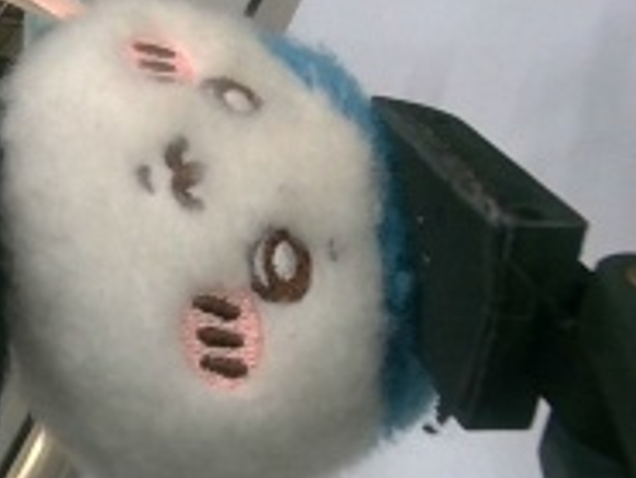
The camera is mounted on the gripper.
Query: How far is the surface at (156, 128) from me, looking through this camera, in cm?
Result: 9.1 cm
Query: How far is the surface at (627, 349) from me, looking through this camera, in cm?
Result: 7.5 cm
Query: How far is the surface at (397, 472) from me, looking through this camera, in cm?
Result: 23.4 cm
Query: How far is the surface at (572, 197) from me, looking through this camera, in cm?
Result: 29.2 cm
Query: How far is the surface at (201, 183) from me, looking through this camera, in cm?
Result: 9.0 cm
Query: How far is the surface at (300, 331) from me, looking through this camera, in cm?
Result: 9.0 cm
